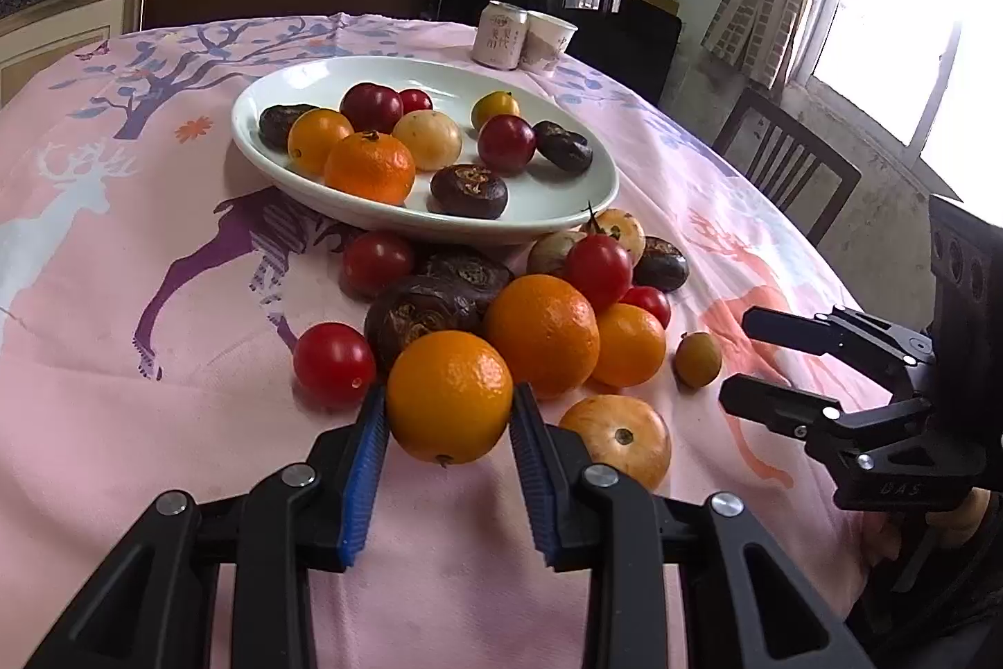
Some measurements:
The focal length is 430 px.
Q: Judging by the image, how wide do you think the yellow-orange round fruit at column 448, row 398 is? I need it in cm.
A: 3.3
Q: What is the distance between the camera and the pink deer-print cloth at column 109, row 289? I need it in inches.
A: 6.0
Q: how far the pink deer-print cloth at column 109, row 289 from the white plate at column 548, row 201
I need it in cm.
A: 25.4
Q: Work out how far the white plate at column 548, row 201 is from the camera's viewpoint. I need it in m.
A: 0.263
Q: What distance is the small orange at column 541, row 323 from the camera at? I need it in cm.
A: 14.2
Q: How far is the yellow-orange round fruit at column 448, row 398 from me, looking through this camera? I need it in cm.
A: 10.4
